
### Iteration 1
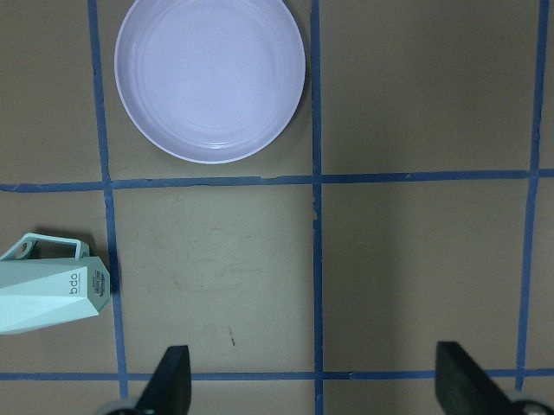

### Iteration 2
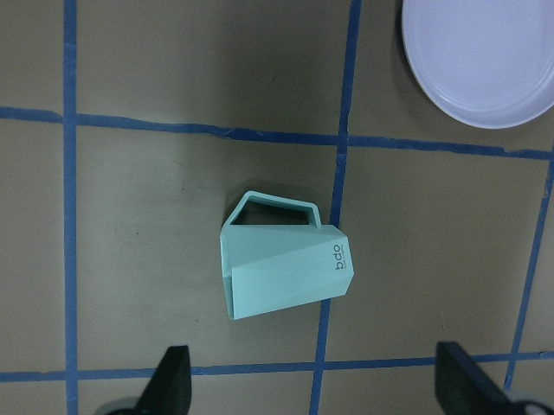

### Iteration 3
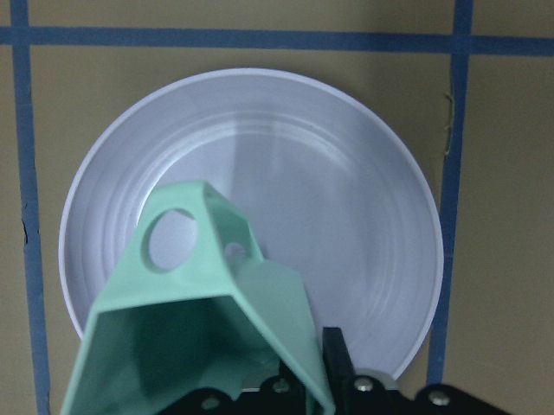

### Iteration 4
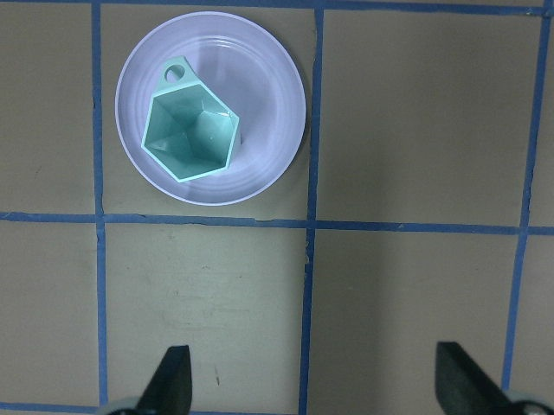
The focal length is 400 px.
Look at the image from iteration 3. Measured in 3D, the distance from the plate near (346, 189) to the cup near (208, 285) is 11 centimeters.
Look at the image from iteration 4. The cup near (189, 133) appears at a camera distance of 44 centimeters.
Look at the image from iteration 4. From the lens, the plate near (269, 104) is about 44 centimeters away.
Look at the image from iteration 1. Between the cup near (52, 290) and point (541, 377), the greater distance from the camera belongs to point (541, 377).
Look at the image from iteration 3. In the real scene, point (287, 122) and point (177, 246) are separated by 9 centimeters, point to point.
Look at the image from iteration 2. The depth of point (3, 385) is 36 centimeters.
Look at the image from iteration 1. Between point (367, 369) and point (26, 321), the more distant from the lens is point (367, 369).
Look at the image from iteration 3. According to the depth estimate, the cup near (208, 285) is 13 centimeters from the camera.
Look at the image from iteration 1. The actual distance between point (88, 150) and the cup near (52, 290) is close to 16 centimeters.
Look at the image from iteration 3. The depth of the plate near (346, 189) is 22 centimeters.
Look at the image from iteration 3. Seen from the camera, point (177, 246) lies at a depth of 23 centimeters.
